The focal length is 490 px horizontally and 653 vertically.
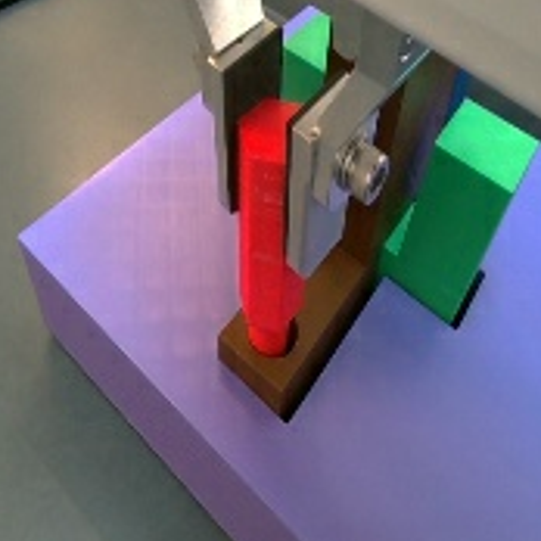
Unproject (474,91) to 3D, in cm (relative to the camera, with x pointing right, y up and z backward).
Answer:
(15.2, 10.0, -37.4)

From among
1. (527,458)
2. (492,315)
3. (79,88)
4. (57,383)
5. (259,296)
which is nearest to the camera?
(259,296)

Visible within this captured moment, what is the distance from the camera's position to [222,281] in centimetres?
20.9

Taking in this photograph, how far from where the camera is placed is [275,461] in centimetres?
16.8

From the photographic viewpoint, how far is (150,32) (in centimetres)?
40.6

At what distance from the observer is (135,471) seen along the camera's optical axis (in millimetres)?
216

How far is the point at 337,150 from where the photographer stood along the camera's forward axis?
0.363 feet

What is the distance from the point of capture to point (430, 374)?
0.195 metres

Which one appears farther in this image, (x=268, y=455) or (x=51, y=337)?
(x=51, y=337)

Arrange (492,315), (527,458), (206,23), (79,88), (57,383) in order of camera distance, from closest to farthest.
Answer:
1. (206,23)
2. (527,458)
3. (492,315)
4. (57,383)
5. (79,88)

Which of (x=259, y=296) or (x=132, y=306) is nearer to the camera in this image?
(x=259, y=296)

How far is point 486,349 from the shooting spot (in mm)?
204

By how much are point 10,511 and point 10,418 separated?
0.116ft

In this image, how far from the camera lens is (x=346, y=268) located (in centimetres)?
20.5

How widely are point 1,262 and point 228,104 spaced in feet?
0.658

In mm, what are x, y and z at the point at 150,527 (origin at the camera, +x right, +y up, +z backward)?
(-52, -84, -204)

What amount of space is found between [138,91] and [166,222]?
0.171m

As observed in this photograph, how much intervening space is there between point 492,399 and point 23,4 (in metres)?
0.423

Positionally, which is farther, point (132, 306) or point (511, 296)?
point (511, 296)

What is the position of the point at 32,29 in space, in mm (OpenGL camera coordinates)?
(-193, 146, -393)

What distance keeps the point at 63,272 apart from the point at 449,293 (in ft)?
0.529

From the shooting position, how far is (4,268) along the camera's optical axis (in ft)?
0.877

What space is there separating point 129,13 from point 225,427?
336mm
